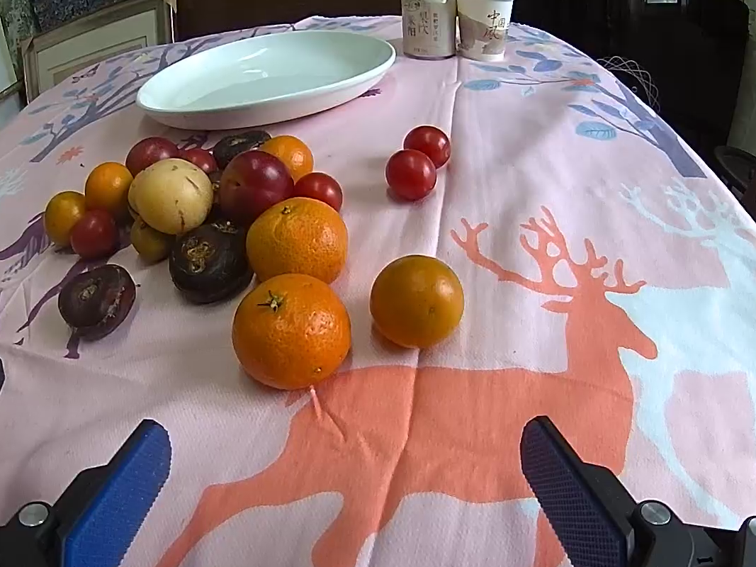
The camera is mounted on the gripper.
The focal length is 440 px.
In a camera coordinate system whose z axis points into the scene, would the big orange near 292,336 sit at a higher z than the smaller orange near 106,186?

no

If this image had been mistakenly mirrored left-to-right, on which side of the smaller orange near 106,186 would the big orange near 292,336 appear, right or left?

left

